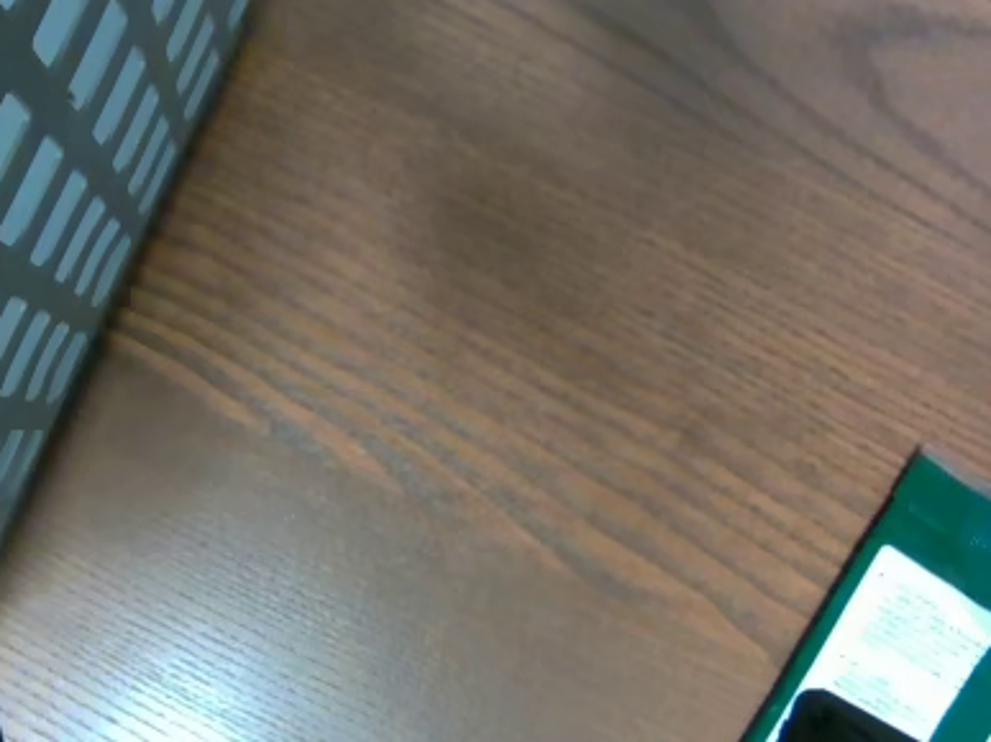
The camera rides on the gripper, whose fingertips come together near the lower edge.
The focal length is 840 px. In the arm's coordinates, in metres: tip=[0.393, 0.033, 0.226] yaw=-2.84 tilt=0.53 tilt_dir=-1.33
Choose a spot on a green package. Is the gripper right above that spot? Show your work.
Green package: pixel (987, 635)
Spot straight below the gripper: (358, 572)
Gap right in the image: about 0.246 m
Gap up in the image: about -0.023 m
Image right, in the arm's axes = (cos(yaw), sin(yaw)) = (cos(-2.84), sin(-2.84)) = (-0.955, -0.297)
Image up, in the arm's axes = (-sin(yaw), cos(yaw)) = (0.297, -0.955)
Move = gap right * image right + gap up * image up = 0.246 * (-0.955, -0.297) + (-0.023) * (0.297, -0.955) = (-0.242, -0.051) m
Target = tip + move = (0.393, 0.033) + (-0.242, -0.051) = (0.151, -0.018) m
Distance to move = sqrt((-0.242)^2 + (-0.051)^2) = 0.247 m
Lined up (within 0.02 m)? 0.247 >= 0.02, so no
